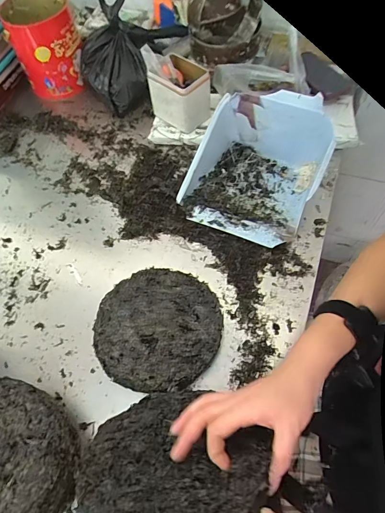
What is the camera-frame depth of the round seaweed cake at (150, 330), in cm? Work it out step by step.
Edge pixels: (92, 330), (222, 330)
Real size across the view: about 21.4 cm
Size in pixels = 222 - 92 = 130 px
Focal length: about 340 px
Distance = focal length * real size / size in pixels = 340 * 21.4 / 130 = 56.0 cm
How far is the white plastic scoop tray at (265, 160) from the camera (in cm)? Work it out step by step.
Edge pixels: (294, 93), (229, 234)
Real size across the view: about 29.7 cm
Size in pixels = sqrt((294 - 229)^2 + (234 - 93)^2) = 155 px
Distance = focal length * real size / size in pixels = 340 * 29.7 / 155 = 65.1 cm
